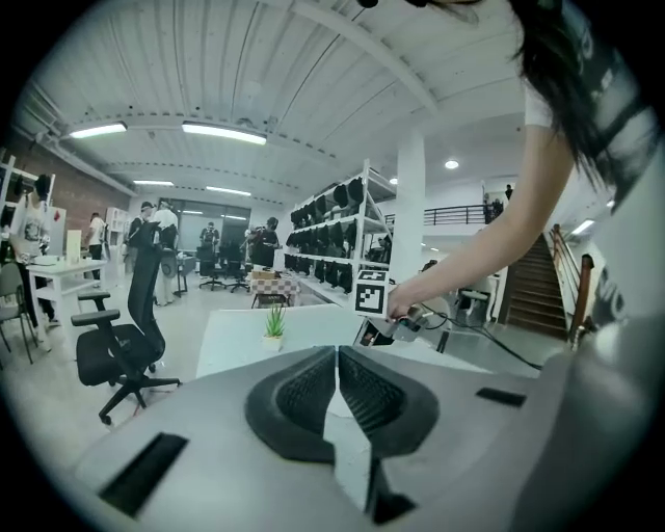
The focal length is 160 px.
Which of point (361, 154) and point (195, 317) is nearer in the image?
point (195, 317)

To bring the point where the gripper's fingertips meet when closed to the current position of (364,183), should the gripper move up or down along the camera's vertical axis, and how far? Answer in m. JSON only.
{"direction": "up", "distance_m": 0.862}

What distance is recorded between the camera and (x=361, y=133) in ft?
6.414

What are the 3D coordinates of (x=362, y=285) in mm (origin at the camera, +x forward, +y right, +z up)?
(286, 52, -33)

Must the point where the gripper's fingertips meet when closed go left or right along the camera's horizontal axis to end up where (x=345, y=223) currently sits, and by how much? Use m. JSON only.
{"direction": "right", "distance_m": 0.114}

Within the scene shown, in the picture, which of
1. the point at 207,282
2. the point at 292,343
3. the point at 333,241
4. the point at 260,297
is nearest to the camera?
the point at 292,343

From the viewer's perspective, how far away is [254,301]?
2.405 metres

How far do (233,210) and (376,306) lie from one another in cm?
558.7

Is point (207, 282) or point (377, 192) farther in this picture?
point (207, 282)

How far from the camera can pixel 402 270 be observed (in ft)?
5.148

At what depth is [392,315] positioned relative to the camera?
0.304 m

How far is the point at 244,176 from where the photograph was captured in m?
3.493

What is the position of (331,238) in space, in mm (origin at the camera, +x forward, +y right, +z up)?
(1711, -23, 319)

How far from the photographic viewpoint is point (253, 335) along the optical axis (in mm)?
449

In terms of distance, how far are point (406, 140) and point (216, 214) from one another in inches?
206.14

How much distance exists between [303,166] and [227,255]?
2929 millimetres

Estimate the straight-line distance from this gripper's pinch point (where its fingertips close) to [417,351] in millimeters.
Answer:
494

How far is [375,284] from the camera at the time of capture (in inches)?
10.94

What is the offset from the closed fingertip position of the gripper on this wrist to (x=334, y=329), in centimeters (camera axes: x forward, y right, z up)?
(46.4, -0.8, -18.7)

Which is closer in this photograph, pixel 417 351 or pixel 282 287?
pixel 417 351

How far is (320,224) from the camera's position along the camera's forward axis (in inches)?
79.63

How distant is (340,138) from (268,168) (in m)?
1.989

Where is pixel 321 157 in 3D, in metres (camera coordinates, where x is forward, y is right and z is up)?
(2.552, -0.231, 2.041)

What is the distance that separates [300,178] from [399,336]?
423.9cm

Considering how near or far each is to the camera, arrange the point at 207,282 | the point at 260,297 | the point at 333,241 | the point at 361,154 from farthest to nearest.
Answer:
the point at 207,282, the point at 361,154, the point at 260,297, the point at 333,241

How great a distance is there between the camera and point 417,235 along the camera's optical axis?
5.032ft

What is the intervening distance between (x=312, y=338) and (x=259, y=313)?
28.3cm
